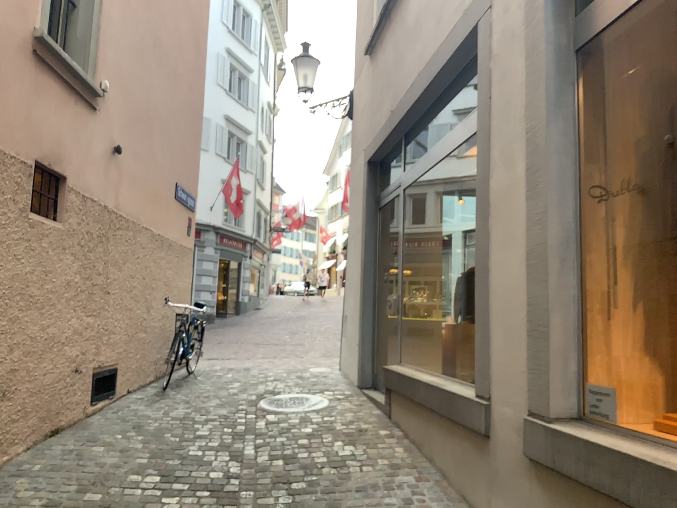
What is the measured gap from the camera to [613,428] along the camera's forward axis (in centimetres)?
228

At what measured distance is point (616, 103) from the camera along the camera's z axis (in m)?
2.72

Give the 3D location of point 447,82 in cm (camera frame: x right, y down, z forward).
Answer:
(88, -133, 438)

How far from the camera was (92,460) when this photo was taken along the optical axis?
376cm

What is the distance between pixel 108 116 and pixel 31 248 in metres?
1.57

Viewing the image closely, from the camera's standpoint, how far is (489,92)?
10.9ft

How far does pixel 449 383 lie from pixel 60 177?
10.5ft

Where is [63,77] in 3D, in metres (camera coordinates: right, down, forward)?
(-2.00, -1.32, 4.21)

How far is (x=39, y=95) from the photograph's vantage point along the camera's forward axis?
3.95 m

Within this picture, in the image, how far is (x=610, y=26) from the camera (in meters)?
2.52

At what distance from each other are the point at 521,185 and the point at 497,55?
0.89 m

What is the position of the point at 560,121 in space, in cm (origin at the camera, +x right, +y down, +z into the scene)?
(106, -62, 263)

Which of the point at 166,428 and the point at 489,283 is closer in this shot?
the point at 489,283

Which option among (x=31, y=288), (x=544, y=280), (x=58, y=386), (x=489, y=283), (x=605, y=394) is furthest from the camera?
(x=58, y=386)

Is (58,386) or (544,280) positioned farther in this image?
(58,386)

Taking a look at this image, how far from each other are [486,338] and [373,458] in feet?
4.54

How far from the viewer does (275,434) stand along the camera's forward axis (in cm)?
455

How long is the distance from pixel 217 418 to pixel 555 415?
10.6 ft

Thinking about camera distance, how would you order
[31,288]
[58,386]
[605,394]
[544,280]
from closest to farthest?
[605,394] → [544,280] → [31,288] → [58,386]

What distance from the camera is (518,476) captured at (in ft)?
9.06

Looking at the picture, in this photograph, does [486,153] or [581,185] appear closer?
[581,185]

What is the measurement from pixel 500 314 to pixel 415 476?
1.31m

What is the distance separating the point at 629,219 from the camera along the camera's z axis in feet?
8.78
